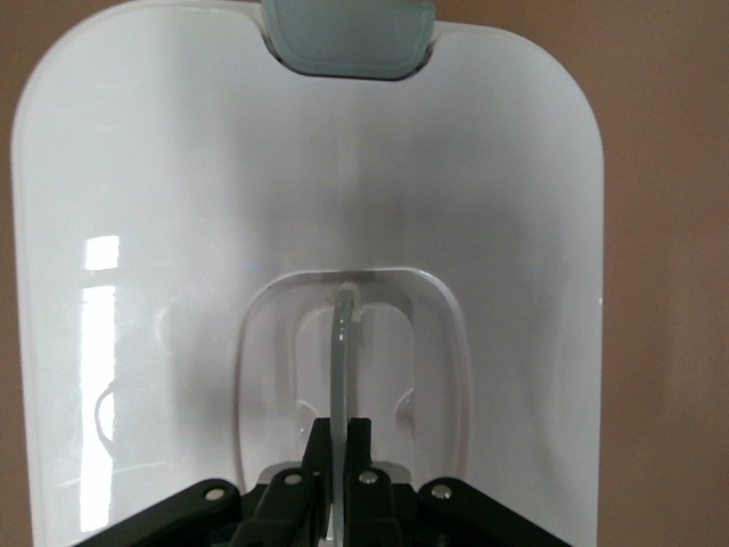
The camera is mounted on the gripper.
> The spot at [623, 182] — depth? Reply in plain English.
It's 37.2 cm away.
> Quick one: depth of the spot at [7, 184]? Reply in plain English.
Approximately 26.2 cm.
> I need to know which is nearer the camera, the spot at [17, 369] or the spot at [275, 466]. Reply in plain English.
The spot at [275, 466] sits closer.
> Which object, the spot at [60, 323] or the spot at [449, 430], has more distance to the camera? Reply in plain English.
Probably the spot at [449, 430].
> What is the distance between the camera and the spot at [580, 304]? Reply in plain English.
Its depth is about 20.1 cm.
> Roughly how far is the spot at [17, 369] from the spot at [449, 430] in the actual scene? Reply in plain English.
Around 26.6 cm, point to point.
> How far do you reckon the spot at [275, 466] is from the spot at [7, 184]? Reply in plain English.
approx 23.9 cm
